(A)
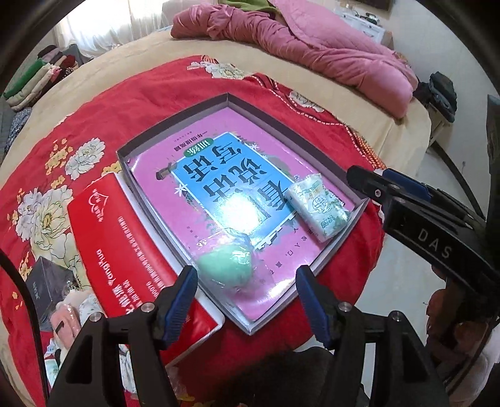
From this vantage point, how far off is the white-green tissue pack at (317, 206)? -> 21.1 cm
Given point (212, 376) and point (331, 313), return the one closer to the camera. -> Point (331, 313)
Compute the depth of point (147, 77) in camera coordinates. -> 36.9 cm
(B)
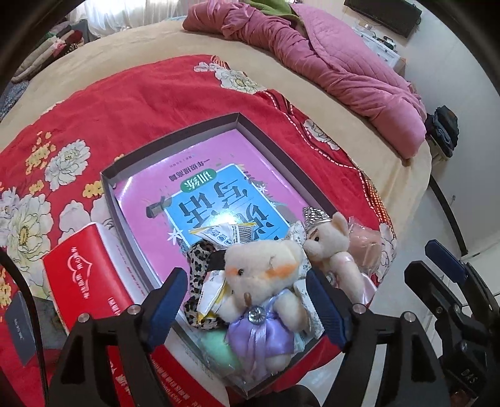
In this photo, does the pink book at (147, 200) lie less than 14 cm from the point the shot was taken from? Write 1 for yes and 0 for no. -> 0
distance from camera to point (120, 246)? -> 15.2 cm
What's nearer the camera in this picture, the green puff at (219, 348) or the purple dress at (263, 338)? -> The purple dress
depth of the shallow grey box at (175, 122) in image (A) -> 27.4 cm
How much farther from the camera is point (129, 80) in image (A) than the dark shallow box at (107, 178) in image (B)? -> 18.6 cm
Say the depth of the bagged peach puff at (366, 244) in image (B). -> 17.2 cm
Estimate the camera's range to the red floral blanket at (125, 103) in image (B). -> 27.8 cm
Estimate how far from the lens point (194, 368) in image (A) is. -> 16.1 cm
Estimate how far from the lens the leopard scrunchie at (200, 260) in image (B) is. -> 17.4 cm
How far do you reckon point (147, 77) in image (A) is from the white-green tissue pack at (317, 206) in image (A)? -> 54.3 cm
